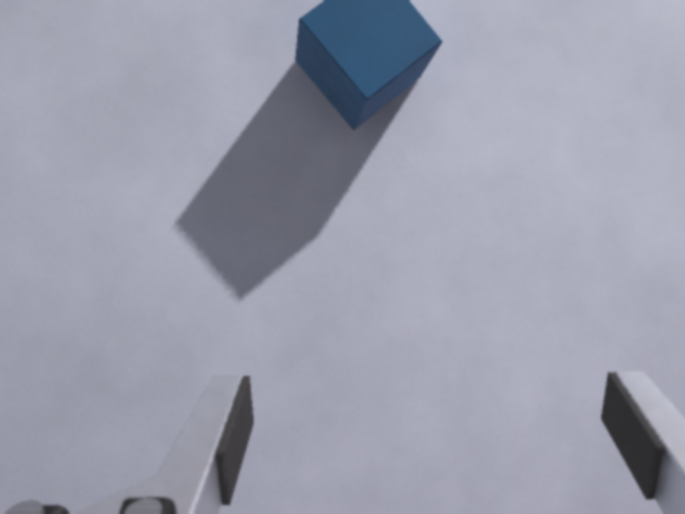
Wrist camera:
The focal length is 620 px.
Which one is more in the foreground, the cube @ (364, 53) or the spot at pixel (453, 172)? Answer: cube @ (364, 53)
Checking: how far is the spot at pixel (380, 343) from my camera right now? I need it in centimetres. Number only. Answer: 25.0
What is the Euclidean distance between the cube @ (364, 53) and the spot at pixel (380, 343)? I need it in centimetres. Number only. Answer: 11.2
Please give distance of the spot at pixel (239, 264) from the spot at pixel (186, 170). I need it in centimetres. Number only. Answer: 4.2
